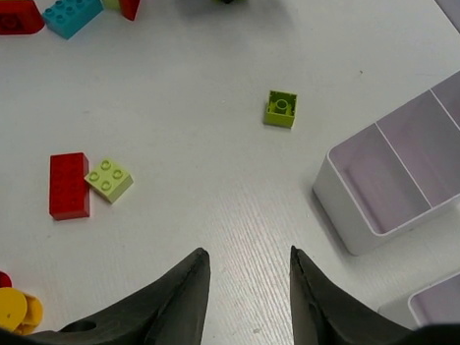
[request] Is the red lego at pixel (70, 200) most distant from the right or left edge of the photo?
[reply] right
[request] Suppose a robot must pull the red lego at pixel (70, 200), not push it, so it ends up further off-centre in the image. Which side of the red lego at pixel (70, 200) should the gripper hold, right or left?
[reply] left
